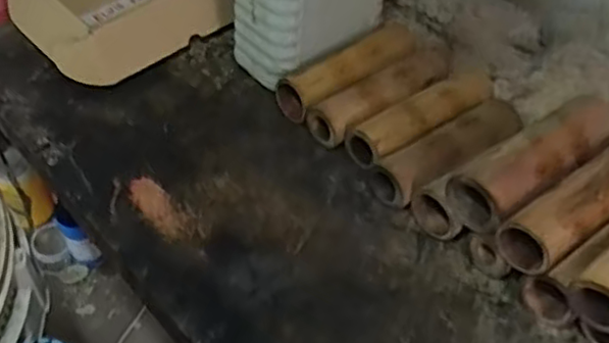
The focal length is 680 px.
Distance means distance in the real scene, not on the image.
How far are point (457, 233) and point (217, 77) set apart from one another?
36.0 centimetres

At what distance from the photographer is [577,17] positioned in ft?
3.180

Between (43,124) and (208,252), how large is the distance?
10.99 inches

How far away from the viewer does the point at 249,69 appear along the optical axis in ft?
2.818

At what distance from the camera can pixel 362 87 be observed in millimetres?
790

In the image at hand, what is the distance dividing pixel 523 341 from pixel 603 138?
0.687ft

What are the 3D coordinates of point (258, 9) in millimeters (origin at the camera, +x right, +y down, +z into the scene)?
(-53, -184, 782)

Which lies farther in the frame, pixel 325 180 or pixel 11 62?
pixel 11 62

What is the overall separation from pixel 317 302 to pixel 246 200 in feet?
0.465

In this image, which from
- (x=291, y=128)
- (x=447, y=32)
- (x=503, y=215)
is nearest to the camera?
(x=503, y=215)

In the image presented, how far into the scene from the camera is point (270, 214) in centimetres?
71.3

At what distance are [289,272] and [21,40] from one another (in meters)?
0.521

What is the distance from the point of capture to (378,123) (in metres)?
0.753

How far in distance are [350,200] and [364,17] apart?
0.235 metres

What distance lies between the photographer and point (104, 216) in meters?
0.698

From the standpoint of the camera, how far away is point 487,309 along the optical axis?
0.662 metres

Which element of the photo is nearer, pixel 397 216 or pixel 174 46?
pixel 397 216

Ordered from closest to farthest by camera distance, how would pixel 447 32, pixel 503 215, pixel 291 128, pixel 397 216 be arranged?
pixel 503 215 < pixel 397 216 < pixel 291 128 < pixel 447 32

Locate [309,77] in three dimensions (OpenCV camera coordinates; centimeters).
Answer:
(0.4, -10.7, 78.6)

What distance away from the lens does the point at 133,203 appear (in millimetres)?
715

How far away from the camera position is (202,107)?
83.1cm

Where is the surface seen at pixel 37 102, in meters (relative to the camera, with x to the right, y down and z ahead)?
(-0.333, -0.087, 0.819)
